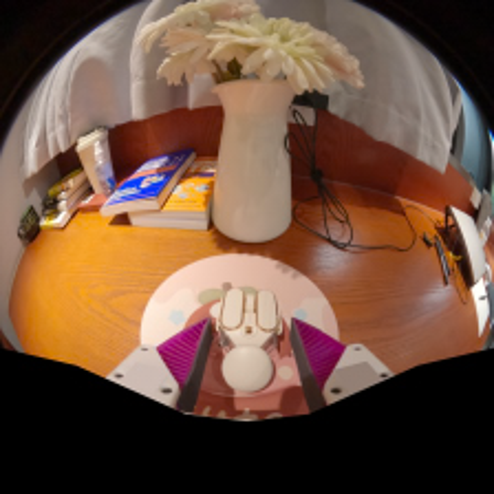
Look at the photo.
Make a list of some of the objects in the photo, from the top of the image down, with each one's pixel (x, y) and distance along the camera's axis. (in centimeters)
- blue book: [148, 188]; 28.8 cm
- white vase: [252, 190]; 23.6 cm
- yellow book: [188, 206]; 28.8 cm
- pink round placemat: [181, 294]; 22.2 cm
- white plastic toy: [250, 325]; 16.8 cm

